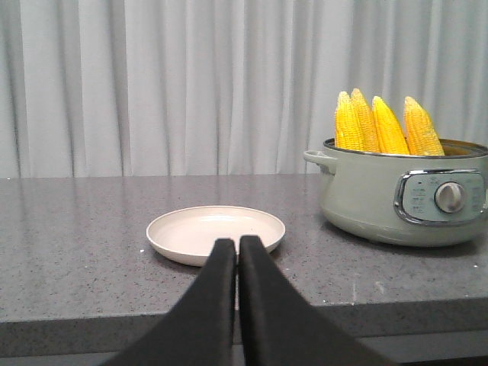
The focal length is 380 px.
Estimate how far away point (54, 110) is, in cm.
95.1
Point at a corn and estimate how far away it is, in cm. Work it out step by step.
Location: (385, 126)
Endpoints: (376, 129), (398, 123)
Span in pixels = sqrt((398 - 376)**2 + (129 - 123)**2) = 23 px
Real span ~ 3.9 cm
Depth = focal length * real span / span in pixels = 380 * 3.9 / 23 = 64.4 cm
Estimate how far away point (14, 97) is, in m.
0.953
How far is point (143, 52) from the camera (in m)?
0.935
